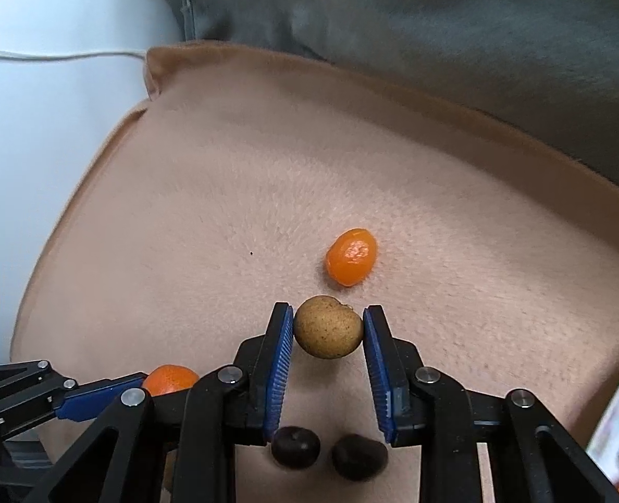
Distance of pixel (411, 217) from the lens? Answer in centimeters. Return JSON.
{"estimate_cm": 16.4}
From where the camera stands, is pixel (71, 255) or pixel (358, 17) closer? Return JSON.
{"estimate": "pixel (358, 17)"}
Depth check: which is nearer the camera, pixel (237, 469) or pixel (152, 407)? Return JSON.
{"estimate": "pixel (152, 407)"}
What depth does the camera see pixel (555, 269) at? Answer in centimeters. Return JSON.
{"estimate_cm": 12.9}
